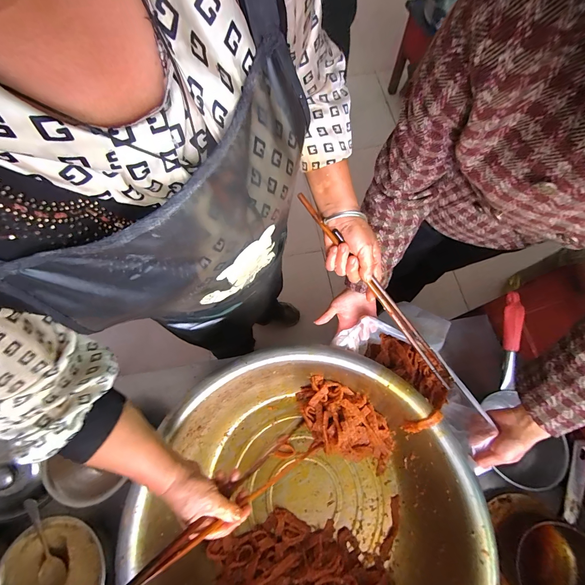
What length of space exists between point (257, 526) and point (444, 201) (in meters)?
0.737

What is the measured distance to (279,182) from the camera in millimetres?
253

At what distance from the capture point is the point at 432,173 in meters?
0.368

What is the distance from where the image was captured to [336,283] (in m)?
1.406

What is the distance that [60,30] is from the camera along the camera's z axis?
0.125 meters

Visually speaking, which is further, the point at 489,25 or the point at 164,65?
the point at 489,25

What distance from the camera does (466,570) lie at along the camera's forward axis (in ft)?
1.405

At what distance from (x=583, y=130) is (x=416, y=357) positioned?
1.512 feet

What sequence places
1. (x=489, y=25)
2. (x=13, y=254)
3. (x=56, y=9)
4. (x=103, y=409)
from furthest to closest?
(x=103, y=409) → (x=489, y=25) → (x=13, y=254) → (x=56, y=9)

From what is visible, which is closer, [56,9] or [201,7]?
[56,9]

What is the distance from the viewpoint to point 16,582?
19.98 inches

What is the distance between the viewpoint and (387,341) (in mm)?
625

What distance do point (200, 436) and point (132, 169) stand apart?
55.5cm

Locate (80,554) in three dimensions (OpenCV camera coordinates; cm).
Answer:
(-38.2, 47.1, 51.1)

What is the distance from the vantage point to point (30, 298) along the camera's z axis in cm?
20.0

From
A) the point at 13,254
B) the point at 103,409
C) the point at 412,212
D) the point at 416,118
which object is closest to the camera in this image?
the point at 13,254

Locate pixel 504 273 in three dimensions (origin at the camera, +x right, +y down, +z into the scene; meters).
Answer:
(1.036, -0.094, 1.385)

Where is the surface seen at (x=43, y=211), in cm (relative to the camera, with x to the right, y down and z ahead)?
(-14.1, -4.6, 16.1)

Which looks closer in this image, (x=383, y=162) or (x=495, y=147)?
(x=495, y=147)

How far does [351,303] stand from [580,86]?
39.1 centimetres

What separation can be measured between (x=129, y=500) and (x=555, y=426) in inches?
25.72

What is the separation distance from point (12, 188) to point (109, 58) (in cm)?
8.3

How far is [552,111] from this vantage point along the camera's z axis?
0.225 meters
